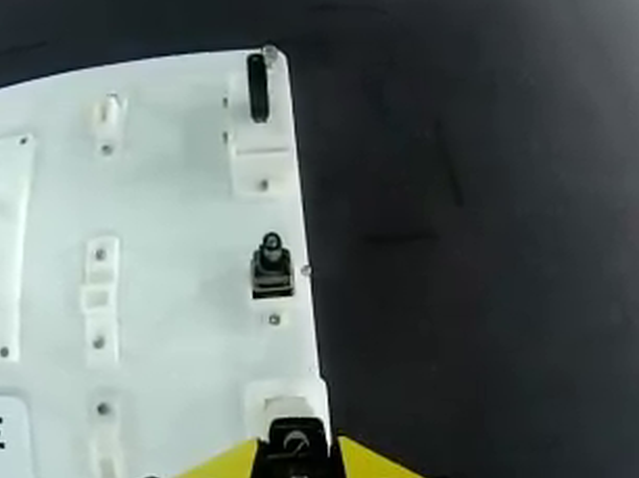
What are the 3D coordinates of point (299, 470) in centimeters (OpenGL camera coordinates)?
(-0.5, -5.6, -9.6)

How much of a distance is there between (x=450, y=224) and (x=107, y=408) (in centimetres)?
18.6

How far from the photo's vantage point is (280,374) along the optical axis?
0.590 feet

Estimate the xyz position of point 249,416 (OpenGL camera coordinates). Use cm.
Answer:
(-2.9, -7.4, -17.3)

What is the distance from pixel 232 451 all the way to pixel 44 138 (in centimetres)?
19.8

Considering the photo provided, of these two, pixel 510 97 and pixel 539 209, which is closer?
pixel 539 209

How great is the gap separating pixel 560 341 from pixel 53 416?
0.837 ft

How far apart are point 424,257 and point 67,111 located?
0.676 feet

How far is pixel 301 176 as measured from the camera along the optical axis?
0.717 ft

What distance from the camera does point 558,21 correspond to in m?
0.29

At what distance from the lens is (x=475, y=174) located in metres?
0.23

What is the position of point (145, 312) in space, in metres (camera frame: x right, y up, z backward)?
(-0.076, -0.031, -0.181)

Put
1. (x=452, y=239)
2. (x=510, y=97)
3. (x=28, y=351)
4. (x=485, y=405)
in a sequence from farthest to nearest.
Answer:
(x=510, y=97), (x=452, y=239), (x=485, y=405), (x=28, y=351)

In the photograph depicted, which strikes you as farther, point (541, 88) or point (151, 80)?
point (541, 88)

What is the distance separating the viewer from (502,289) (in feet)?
0.70

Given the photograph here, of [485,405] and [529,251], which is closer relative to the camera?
[485,405]

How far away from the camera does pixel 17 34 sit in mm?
233

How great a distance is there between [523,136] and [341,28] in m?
0.13

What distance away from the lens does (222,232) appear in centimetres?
19.6

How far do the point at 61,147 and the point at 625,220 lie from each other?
0.34 metres

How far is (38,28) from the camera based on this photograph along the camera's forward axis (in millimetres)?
236

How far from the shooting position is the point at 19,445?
0.15 metres

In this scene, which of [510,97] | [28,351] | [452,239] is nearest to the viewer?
[28,351]
